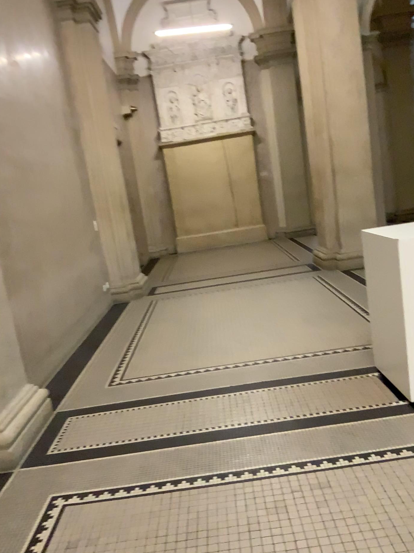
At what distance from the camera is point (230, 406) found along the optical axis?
10.4ft

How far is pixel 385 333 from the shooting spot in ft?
9.92

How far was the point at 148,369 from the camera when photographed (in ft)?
13.3

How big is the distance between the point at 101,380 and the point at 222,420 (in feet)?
4.52

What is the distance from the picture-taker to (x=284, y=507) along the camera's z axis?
2115 millimetres

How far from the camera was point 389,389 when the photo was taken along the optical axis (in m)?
3.02

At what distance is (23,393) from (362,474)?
2167 mm

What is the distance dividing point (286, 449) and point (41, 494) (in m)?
1.30

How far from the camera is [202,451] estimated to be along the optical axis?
8.69 feet

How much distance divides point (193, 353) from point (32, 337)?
54.4 inches

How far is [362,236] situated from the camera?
3031 mm

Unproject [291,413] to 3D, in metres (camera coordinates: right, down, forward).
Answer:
(0.53, 0.85, 2.99)

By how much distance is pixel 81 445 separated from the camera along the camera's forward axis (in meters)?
2.94

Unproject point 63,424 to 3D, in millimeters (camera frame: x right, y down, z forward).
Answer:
(-966, 998, 3234)

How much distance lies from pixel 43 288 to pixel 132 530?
109 inches

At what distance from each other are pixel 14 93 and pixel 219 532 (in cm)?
397

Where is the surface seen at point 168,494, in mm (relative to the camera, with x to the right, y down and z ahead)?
(-186, 1051, 2323)

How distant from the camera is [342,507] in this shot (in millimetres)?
2061
